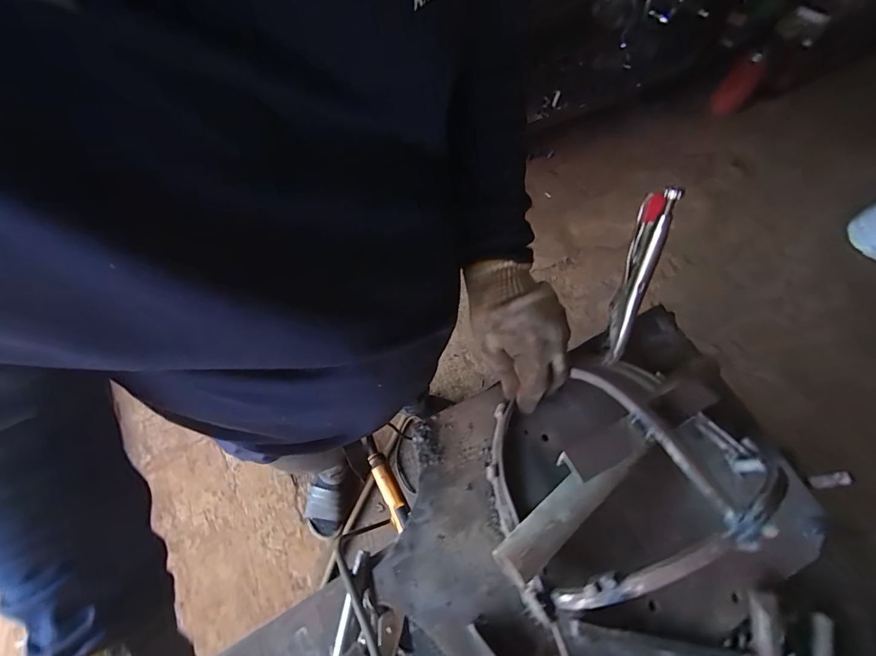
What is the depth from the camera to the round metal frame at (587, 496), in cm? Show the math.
Edges: (487, 477), (785, 477)
Physical span across the view ≈ 24.8 cm
Apparent span = 785 − 487 = 298 px
Focal length ≈ 400 px
Depth = focal length × physical span ÷ apparent span = 400 × 24.8 ÷ 298 = 33.3 cm
